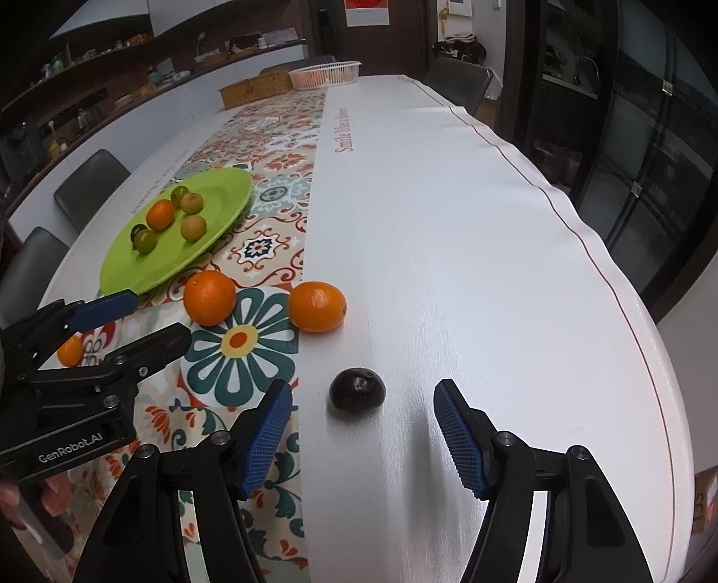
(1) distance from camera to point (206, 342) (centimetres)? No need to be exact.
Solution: 17 cm
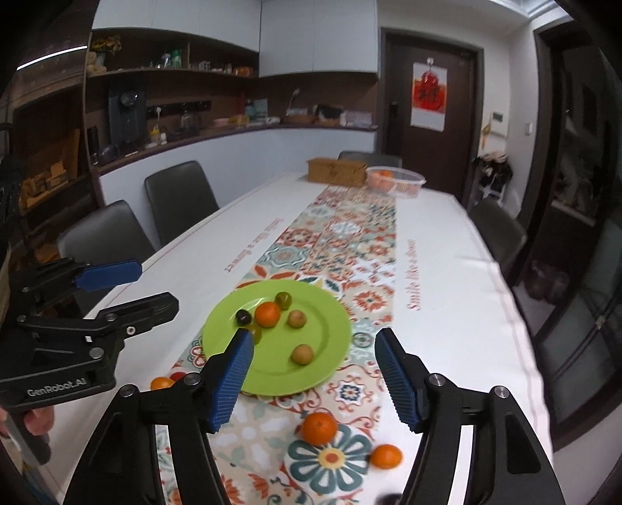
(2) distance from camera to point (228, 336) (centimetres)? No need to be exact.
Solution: 33 cm
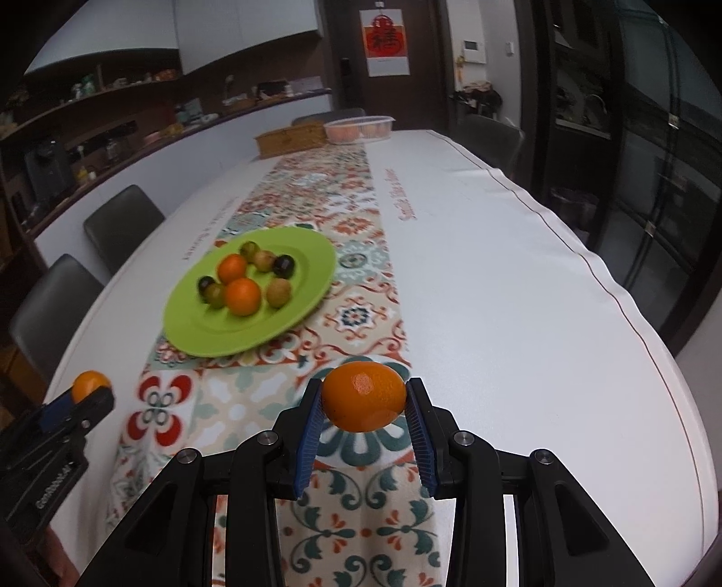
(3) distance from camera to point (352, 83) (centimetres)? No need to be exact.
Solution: 170 cm
